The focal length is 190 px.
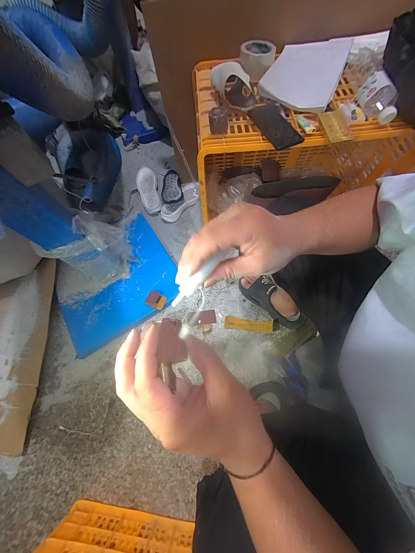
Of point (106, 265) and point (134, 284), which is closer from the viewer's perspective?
point (106, 265)

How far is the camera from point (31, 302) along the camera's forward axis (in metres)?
0.829

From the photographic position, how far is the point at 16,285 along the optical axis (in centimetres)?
86.4

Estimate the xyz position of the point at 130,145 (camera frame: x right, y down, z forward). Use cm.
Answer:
(-46.9, -80.0, 116.8)

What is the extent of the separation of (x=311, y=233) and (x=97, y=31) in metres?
1.352

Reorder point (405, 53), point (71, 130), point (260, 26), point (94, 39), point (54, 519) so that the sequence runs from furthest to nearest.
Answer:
point (71, 130) → point (94, 39) → point (54, 519) → point (260, 26) → point (405, 53)

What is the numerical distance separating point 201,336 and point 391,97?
866 mm

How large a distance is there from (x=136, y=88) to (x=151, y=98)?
192 millimetres

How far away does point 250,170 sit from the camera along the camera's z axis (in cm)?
102.0

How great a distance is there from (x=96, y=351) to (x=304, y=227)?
0.853m

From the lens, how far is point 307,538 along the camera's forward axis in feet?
0.522

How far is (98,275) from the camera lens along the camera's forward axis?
0.766 metres

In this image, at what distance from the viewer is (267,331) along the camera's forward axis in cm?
76.1

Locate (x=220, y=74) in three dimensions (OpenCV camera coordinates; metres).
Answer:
(0.036, -0.540, 0.513)

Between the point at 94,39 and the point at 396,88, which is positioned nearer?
the point at 396,88

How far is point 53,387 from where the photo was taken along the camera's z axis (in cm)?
73.3

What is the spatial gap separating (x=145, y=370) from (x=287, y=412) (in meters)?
0.652

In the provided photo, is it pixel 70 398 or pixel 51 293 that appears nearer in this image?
pixel 70 398

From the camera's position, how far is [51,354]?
0.775 meters

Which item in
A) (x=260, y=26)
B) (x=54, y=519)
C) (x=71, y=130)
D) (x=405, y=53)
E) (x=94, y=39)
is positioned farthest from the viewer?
(x=71, y=130)

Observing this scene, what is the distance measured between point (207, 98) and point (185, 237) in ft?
1.679

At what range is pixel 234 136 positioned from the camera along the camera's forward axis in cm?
50.0

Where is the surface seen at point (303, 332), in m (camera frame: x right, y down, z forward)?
(0.364, 0.214, 0.728)
